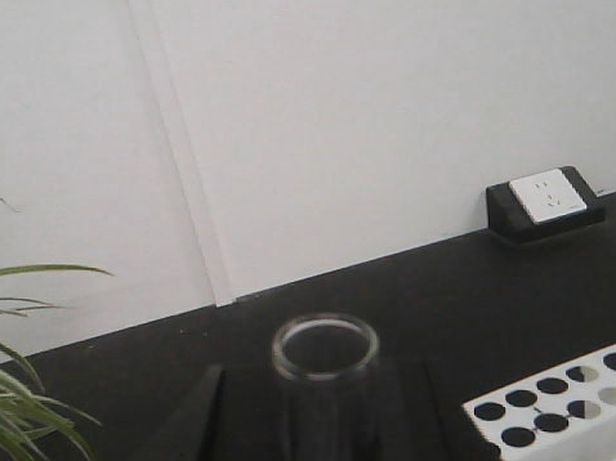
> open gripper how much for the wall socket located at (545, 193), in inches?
3.4
